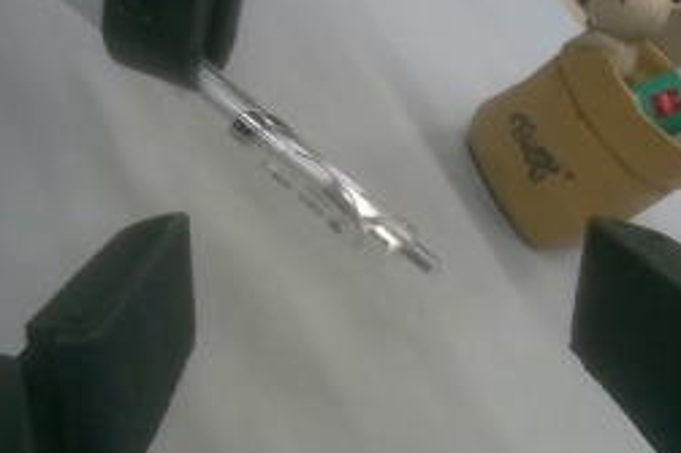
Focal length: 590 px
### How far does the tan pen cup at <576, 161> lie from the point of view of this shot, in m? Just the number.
0.237

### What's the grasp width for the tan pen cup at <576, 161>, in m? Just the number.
0.069

